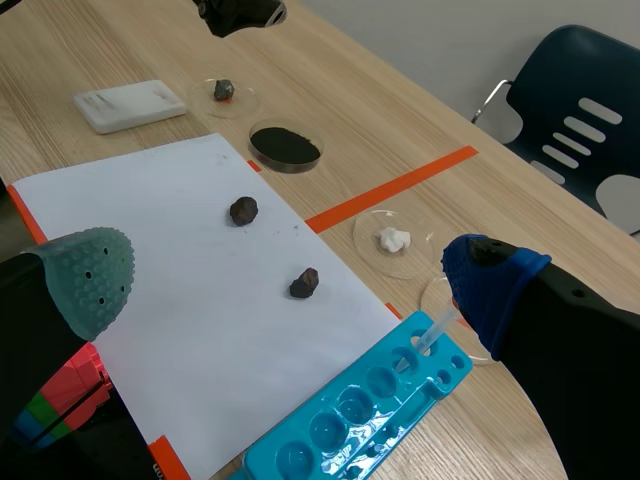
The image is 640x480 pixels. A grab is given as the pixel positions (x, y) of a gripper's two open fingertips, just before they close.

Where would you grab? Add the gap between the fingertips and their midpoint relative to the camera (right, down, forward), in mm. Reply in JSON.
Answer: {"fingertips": [[218, 212], [267, 218]], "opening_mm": 46, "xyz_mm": [-79, -21, 374]}

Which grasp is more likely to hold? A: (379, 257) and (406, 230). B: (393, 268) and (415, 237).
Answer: A

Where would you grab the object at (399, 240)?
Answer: [[368, 229], [414, 256]]

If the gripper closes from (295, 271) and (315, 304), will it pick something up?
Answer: Yes

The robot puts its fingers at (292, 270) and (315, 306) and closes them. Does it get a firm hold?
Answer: Yes

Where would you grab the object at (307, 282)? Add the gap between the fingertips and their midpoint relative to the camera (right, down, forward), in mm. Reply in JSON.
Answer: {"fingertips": [[290, 273], [320, 303]], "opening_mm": 38, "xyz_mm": [-18, 43, 337]}

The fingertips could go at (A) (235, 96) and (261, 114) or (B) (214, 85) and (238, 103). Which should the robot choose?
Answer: B

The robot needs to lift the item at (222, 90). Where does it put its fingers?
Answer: [[205, 92], [241, 97]]

